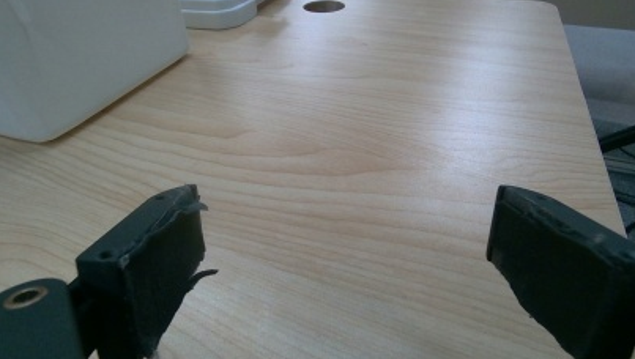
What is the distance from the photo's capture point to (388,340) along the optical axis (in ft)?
0.525

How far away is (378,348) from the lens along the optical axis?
0.517 ft

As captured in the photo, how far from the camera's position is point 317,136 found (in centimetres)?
28.6

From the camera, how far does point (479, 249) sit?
0.645ft

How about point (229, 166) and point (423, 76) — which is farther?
point (423, 76)

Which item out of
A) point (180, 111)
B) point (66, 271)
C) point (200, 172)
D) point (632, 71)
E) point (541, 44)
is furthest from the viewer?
point (632, 71)

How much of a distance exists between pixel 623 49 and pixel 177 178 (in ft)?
6.231

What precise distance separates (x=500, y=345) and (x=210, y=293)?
144mm

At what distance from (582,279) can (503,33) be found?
1.525 ft

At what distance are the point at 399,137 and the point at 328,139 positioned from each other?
0.191ft

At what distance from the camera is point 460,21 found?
48.2 centimetres

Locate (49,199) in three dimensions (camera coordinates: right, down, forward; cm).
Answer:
(-19.0, 1.4, 24.1)

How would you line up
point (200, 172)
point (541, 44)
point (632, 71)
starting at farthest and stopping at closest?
point (632, 71)
point (541, 44)
point (200, 172)

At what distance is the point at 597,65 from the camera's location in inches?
54.58

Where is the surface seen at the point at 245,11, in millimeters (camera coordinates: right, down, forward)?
(-103, -239, 488)

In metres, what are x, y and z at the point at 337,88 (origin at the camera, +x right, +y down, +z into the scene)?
(0.021, -0.091, 0.345)

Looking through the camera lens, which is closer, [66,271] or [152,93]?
[66,271]

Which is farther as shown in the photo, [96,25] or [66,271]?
[96,25]

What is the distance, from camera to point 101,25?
0.301 meters

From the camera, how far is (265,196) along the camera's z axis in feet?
0.773

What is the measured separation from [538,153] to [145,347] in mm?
284

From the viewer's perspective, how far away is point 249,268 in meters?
0.192
